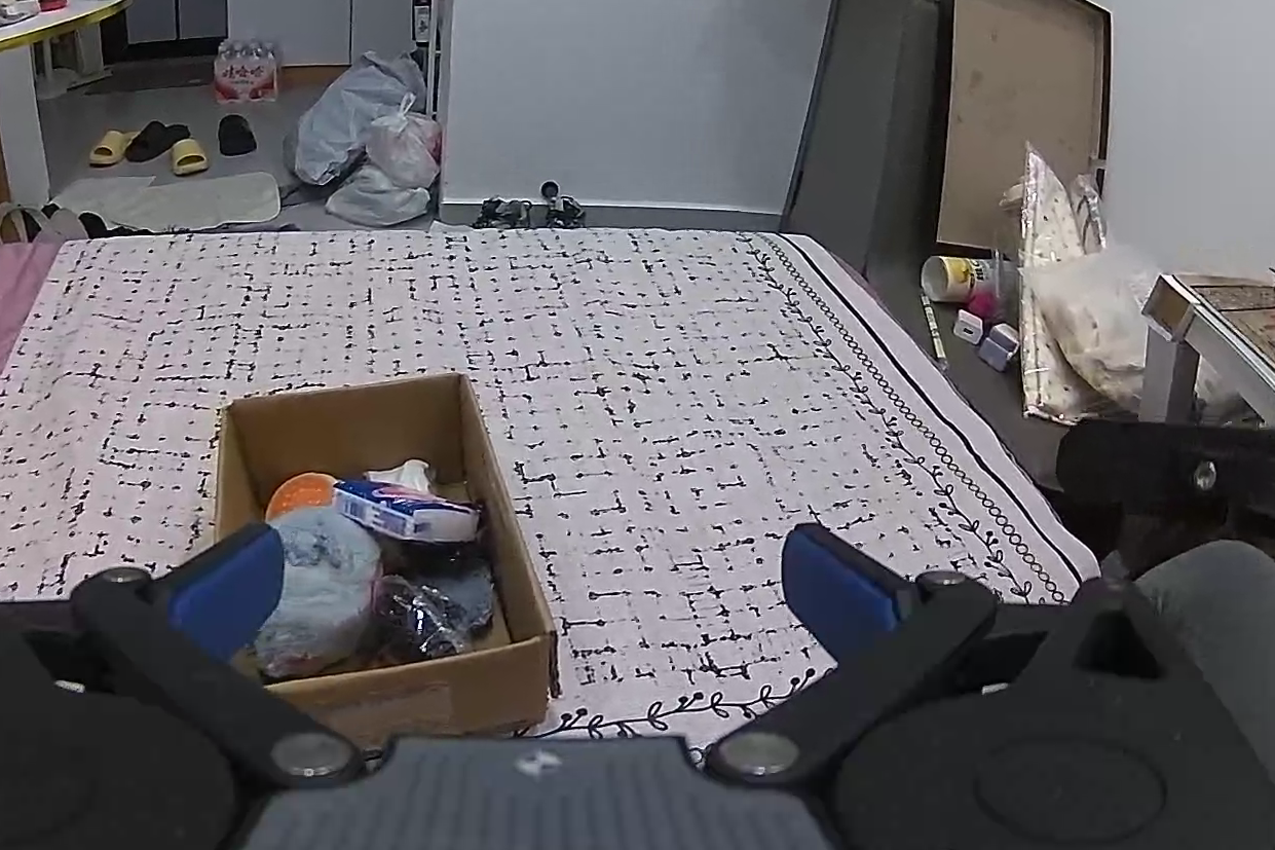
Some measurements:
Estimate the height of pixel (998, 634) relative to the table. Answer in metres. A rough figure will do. 0.32
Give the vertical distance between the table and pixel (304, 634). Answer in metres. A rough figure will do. 0.06
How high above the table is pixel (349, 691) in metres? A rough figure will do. 0.09
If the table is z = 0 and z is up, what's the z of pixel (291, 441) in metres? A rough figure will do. 0.07
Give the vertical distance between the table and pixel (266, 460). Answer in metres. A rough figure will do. 0.05
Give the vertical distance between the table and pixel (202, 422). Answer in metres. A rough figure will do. 0.00
